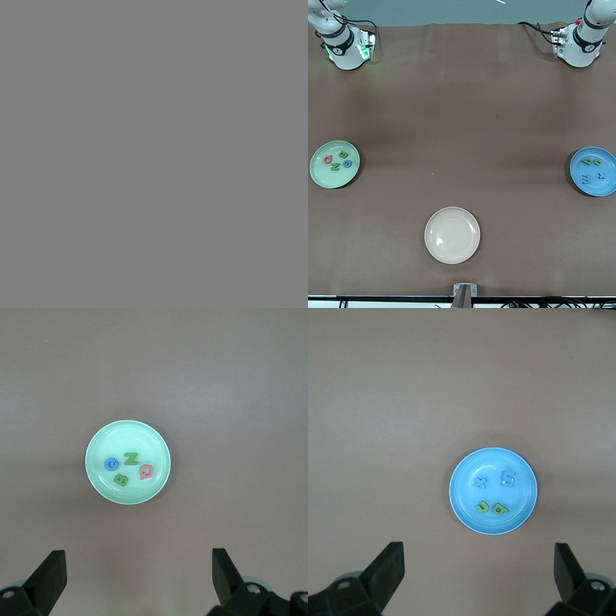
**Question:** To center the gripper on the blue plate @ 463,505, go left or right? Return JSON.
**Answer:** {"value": "left"}

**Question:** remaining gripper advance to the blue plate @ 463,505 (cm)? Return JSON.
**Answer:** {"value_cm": 42.4}

